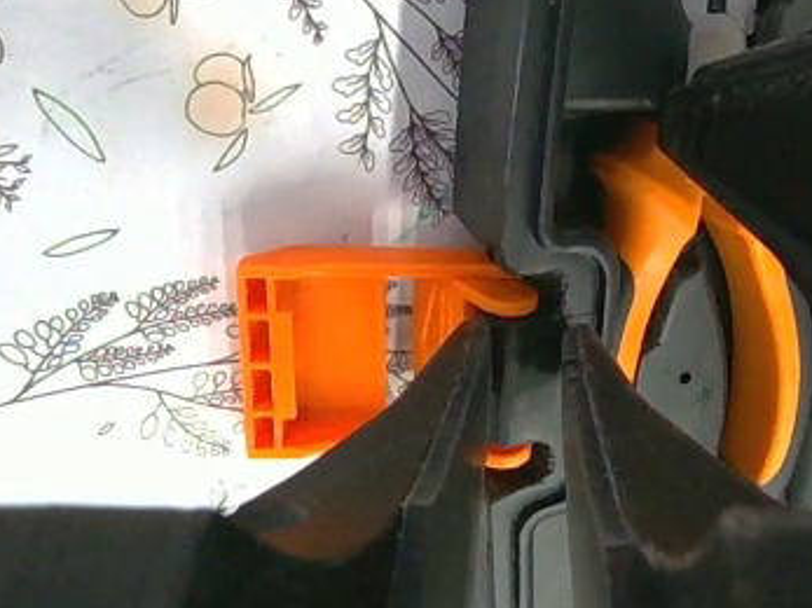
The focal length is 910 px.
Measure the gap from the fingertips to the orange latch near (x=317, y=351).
The separation between the fingertips and the orange latch near (x=317, y=351) measures 1.5 inches.
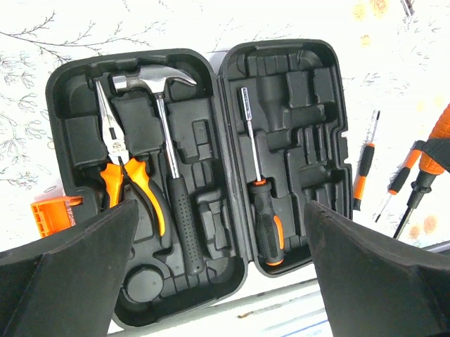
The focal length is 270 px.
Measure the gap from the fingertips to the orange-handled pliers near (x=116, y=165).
The separation between the fingertips and the orange-handled pliers near (x=116, y=165) measures 5.3 inches.
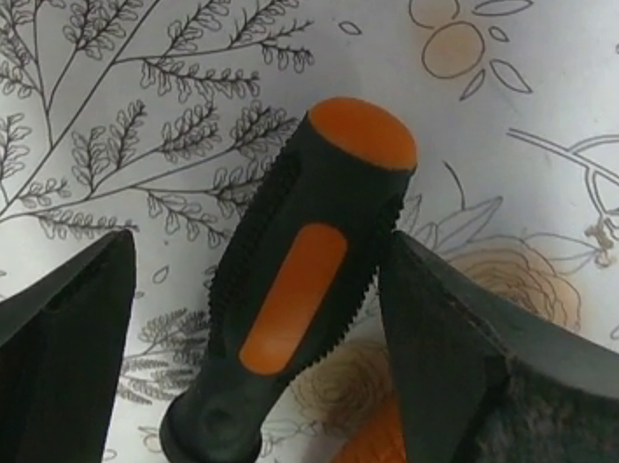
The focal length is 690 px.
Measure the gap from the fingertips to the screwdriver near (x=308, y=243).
The separation between the fingertips and the screwdriver near (x=308, y=243) measures 0.9 inches.
